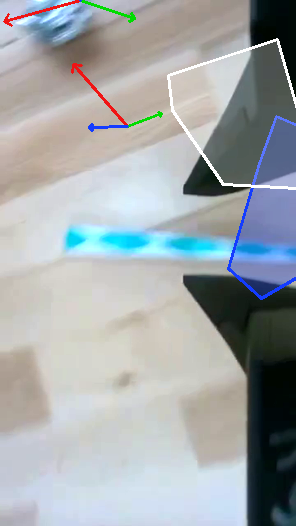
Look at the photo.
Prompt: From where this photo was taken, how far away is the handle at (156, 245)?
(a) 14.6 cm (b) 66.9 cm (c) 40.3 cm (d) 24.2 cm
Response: a

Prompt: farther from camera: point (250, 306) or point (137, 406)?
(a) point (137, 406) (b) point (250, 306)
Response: a

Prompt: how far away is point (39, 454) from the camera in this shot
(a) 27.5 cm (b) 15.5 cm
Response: b

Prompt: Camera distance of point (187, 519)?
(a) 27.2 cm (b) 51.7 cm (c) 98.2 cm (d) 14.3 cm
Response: d

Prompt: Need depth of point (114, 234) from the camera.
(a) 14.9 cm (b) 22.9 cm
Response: a

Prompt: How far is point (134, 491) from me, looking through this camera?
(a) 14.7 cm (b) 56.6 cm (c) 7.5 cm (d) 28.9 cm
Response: a

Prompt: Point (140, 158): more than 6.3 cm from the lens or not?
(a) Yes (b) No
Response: a

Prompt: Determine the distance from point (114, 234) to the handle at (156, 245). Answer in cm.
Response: 2.4 cm

